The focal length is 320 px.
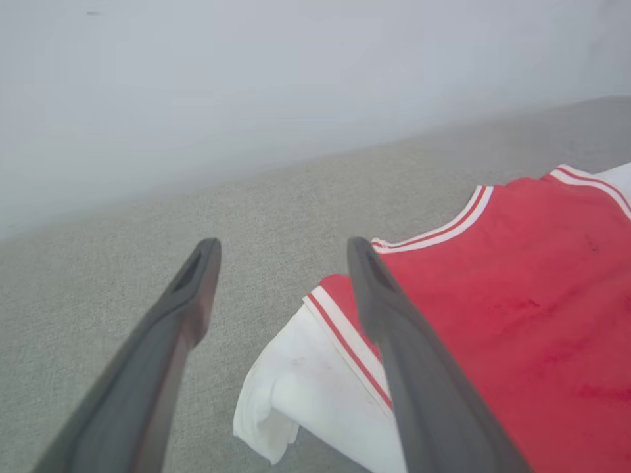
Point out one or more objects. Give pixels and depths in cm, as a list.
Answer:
- garment [534,316]: 23.3 cm

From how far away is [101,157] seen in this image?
1.426 ft

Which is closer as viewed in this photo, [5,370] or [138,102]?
[5,370]

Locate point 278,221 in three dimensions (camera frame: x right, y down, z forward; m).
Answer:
(-0.037, -0.016, 0.319)

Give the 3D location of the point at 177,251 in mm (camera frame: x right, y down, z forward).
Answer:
(-129, 14, 295)

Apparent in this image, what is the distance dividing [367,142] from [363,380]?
1.519ft

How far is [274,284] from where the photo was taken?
26.5cm

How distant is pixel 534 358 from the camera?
0.214 metres

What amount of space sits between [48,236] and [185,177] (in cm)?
21.7

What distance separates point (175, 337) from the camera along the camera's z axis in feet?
0.229

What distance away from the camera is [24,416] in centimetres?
19.9

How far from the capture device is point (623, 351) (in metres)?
0.220

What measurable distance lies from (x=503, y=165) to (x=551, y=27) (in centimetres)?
39.1

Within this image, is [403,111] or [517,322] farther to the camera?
[403,111]

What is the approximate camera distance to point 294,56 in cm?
43.6

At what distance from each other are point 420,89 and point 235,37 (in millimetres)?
321

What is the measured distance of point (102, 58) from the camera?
354mm

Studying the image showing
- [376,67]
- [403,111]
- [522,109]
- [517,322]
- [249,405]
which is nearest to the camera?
[249,405]
